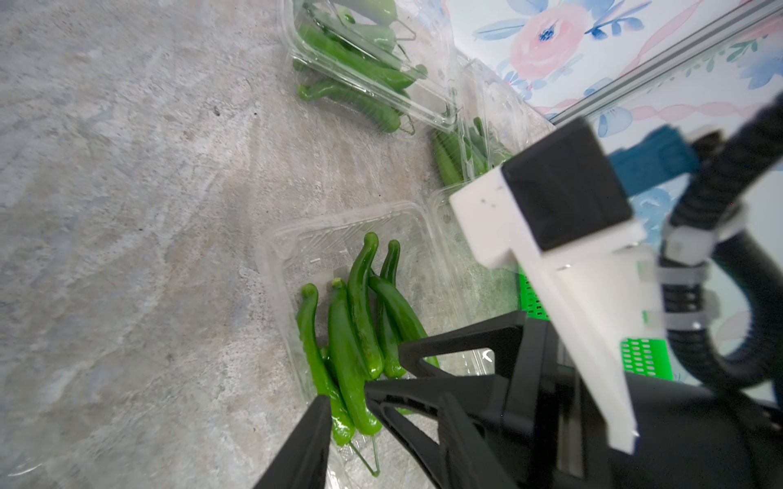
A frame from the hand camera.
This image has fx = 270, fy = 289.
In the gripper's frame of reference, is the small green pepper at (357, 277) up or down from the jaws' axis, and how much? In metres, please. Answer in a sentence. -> The gripper's vertical error to the small green pepper at (357, 277), expressed in its own frame, is 0.026 metres down.
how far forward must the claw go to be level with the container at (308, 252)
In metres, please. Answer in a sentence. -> The gripper's remaining advance to be level with the container at (308, 252) is 0.125 metres.
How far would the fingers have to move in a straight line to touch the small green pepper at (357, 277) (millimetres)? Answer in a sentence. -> The small green pepper at (357, 277) lies roughly 121 millimetres from the fingertips.
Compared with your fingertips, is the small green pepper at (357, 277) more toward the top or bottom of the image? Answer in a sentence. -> The small green pepper at (357, 277) is nearer the top of the image than the fingertips.
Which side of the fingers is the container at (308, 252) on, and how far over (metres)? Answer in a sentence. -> Measured sideways from the fingers, the position of the container at (308, 252) is 0.059 metres left.
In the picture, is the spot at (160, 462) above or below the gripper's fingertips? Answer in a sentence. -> In the picture, the spot at (160, 462) is below the gripper's fingertips.
